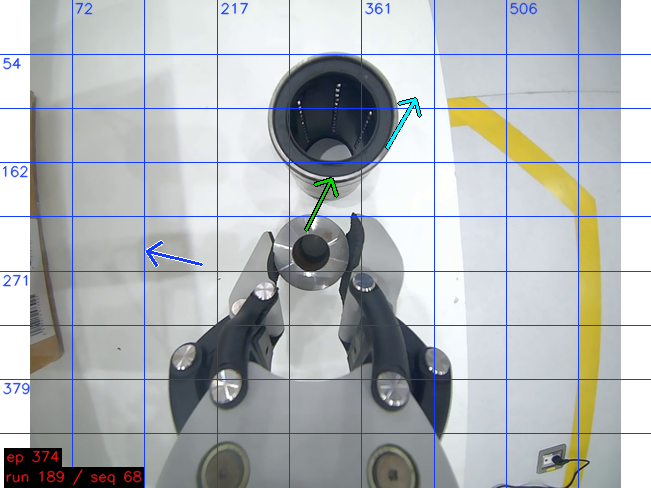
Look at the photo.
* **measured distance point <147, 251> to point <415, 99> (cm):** 23
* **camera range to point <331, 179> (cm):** 9
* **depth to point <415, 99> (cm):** 15
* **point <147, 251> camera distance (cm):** 16
